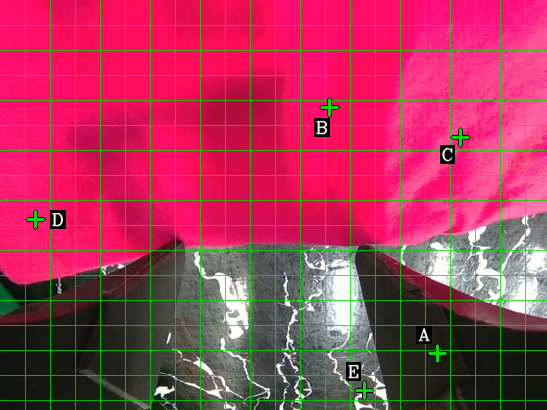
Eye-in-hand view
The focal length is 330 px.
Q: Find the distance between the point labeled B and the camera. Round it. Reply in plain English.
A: Maybe 11 centimetres.
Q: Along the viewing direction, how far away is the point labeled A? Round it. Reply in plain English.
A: 8 centimetres or so.
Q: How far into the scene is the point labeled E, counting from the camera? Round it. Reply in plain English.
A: That's 24 centimetres.
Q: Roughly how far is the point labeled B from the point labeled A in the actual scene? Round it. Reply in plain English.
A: Straight line: 8 centimetres.
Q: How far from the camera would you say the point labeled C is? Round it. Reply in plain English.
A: The camera is 12 centimetres from the point labeled C.
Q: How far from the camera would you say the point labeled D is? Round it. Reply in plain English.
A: About 13 centimetres.
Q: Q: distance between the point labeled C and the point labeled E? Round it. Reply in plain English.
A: ~19 centimetres
